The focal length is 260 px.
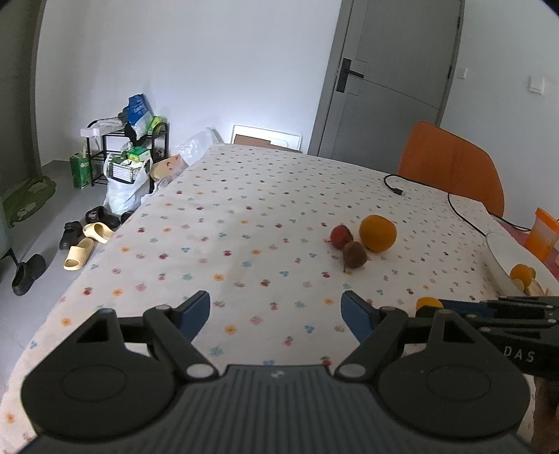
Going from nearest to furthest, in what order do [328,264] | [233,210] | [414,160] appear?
[328,264] → [233,210] → [414,160]

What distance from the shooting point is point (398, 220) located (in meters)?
0.35

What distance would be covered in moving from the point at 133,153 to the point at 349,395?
66.49 inches

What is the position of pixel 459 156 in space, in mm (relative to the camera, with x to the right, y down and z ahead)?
(617, -264, 707)

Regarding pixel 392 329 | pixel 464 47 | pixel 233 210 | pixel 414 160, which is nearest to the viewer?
pixel 392 329

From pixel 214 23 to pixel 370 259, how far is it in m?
1.74

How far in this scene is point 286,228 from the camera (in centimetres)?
27.8

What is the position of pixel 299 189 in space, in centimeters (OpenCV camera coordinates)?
(3.0, -6.5, 37.4)

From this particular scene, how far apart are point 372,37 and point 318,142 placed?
2.728ft

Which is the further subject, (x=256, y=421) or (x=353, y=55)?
(x=353, y=55)

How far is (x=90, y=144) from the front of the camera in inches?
60.05

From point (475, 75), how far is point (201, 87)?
1774 millimetres

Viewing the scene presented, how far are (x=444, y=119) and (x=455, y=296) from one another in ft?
5.73

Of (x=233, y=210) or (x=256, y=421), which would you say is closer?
(x=256, y=421)

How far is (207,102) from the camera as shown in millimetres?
1525

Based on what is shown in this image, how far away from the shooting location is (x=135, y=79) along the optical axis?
140.3cm

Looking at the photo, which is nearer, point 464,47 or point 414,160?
point 414,160

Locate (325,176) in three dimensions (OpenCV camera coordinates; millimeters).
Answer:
(82, -101, 443)

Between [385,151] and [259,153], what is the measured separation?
1440 millimetres

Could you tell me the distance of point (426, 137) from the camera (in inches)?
26.59

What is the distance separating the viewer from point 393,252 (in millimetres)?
281

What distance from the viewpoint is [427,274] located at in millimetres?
257

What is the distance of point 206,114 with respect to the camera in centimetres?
156.9
